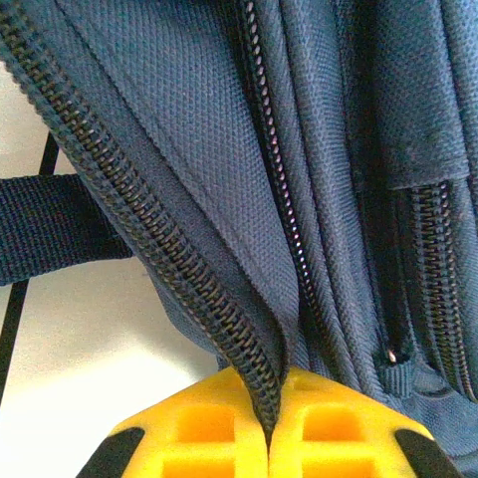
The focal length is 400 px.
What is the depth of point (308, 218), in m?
0.072
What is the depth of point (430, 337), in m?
0.085
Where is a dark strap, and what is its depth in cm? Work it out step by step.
Position in the image: (17, 240)
Endpoints: (9, 179), (37, 275)
Size in the image = √((37 - 9)² + (275 - 179)²) = 100 px
Actual size ≈ 2.6 cm
Distance = focal length · actual size / size in the image = 400 · 2.6 / 100 = 10.4 cm
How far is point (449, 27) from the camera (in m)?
0.064
